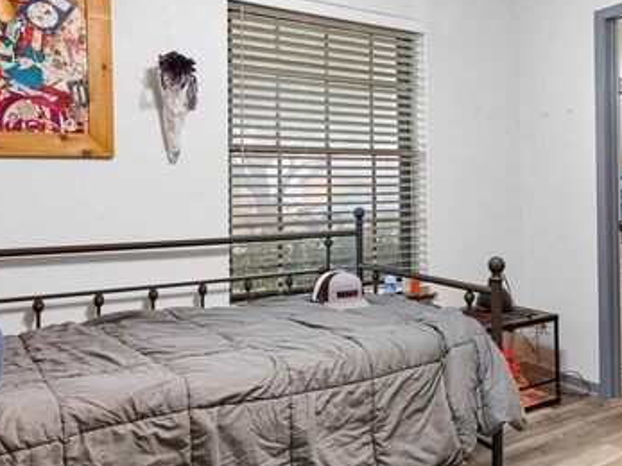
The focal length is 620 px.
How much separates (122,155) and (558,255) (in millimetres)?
2366

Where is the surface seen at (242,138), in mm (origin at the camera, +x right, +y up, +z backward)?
(-303, 436, -2910)

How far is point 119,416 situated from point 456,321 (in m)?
1.08

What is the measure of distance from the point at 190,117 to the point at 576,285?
2232 mm

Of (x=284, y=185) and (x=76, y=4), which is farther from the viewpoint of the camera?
(x=284, y=185)

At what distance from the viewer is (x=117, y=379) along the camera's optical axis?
5.25ft

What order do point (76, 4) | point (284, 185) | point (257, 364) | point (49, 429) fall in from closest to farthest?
point (49, 429), point (257, 364), point (76, 4), point (284, 185)

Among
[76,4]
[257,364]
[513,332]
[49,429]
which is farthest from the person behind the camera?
[513,332]

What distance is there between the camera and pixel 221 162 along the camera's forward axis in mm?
2816

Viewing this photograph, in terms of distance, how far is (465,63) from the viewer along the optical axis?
3.43 m

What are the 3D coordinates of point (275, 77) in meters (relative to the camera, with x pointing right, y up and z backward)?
(-0.16, 0.74, -2.97)

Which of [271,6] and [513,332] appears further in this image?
[513,332]

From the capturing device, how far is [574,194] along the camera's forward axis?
332cm

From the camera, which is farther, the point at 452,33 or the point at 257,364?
the point at 452,33

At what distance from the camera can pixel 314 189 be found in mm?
3087

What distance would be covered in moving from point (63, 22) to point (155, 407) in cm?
164

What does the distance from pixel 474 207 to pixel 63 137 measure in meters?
2.13

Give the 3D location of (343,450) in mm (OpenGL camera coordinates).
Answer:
(95, -582, -1745)

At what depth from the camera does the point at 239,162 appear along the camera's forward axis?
2908 mm

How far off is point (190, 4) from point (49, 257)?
1170 mm

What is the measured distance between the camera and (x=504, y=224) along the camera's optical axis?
11.9 feet

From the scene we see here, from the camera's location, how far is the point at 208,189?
2800 mm

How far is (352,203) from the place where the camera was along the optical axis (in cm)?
321
